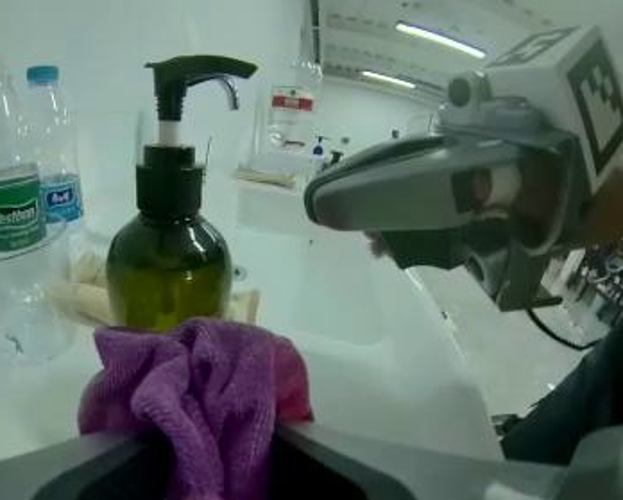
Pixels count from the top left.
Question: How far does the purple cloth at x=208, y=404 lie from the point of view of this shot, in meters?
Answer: 0.075 metres.

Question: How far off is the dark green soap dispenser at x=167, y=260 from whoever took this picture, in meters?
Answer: 0.093 metres.

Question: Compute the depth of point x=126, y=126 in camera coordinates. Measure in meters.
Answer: 0.397 metres.

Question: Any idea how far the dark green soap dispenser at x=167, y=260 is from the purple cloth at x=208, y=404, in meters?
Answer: 0.056 metres.

